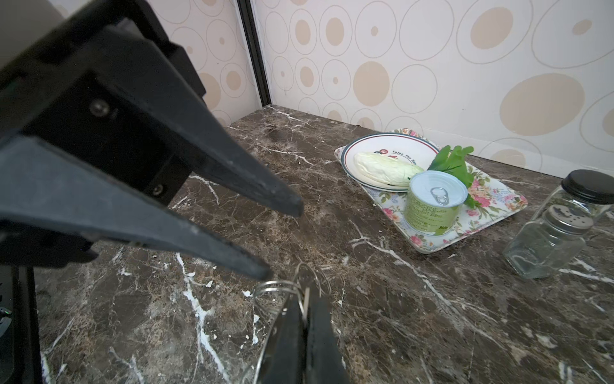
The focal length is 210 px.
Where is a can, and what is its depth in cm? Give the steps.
Position in the image: (438, 192)
Endpoints: (418, 230), (446, 173)
Apparent size = sqrt((446 - 418)^2 + (230 - 173)^2) = 64 px
True size ≈ 9.2 cm
Depth = focal length * true size / apparent size = 210 * 9.2 / 64 = 30.2 cm
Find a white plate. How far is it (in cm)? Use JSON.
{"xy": [412, 149], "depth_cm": 47.3}
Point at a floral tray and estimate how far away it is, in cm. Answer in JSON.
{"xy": [499, 200], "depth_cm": 36.3}
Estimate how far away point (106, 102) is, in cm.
7.6
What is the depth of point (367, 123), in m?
0.64
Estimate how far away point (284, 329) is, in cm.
7.4
